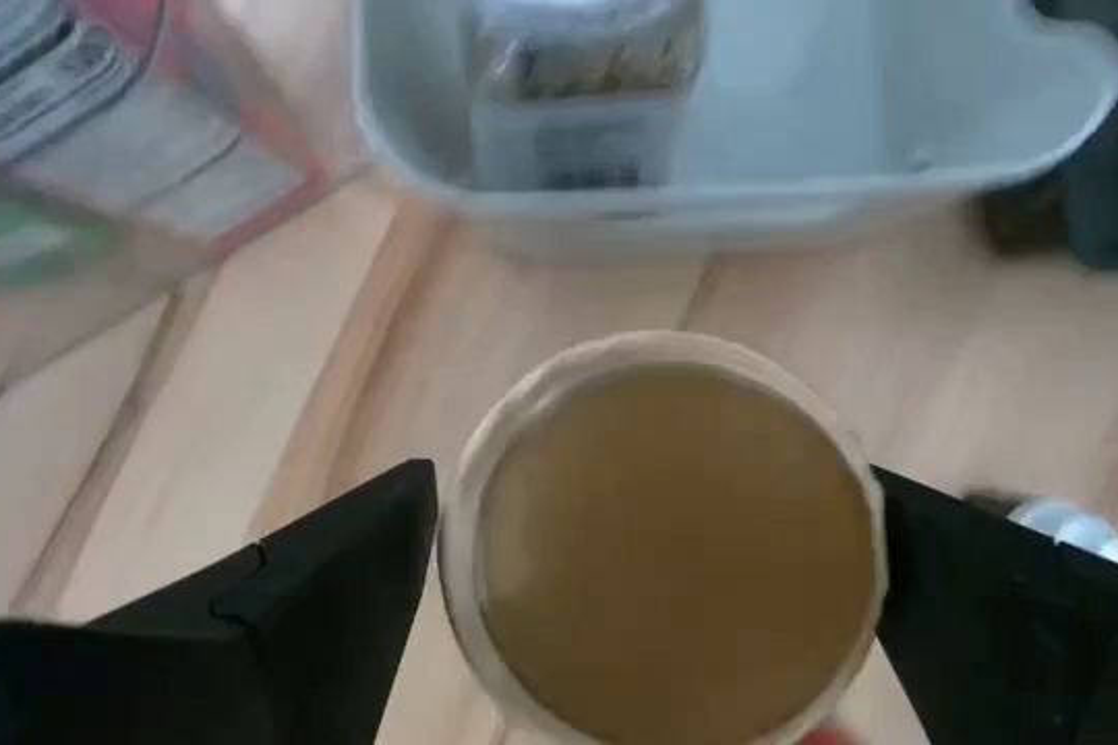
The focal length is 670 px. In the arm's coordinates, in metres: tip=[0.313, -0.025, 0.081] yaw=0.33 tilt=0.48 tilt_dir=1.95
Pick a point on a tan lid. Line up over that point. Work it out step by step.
Tan lid: at (663, 530)
Where the gripper would land: (638, 495)
Offset right in the image ≈ 0.002 m
Offset up in the image ≈ -0.004 m
Image right, in the arm's axes = (cos(yaw), sin(yaw)) = (cos(0.33), sin(0.33)) = (0.946, 0.324)
Image up, in the arm's axes = (-sin(yaw), cos(yaw)) = (-0.324, 0.946)
Move = offset right × image right + offset up × image up = 0.002 × (0.946, 0.324) + (-0.004) × (-0.324, 0.946) = (0.003, -0.003) m
Target = tip + move = (0.313, -0.025) + (0.003, -0.003) = (0.316, -0.028) m
Length of the move = √(0.003² + (-0.003)²) = 0.004 m
Already lined up (within 0.02 m)? 0.004 < 0.02, so yes
